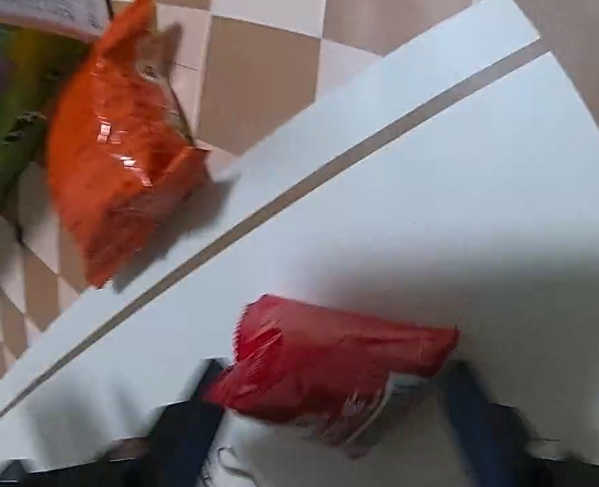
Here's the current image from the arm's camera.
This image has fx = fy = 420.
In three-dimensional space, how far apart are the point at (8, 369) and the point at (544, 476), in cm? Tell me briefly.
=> Straight line: 34.2 cm.
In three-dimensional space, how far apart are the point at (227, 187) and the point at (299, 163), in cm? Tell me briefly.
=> Straight line: 2.9 cm.
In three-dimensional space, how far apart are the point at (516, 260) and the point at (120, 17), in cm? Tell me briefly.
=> Straight line: 16.6 cm.
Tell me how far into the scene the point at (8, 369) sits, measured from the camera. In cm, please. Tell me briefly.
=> Approximately 25.6 cm.
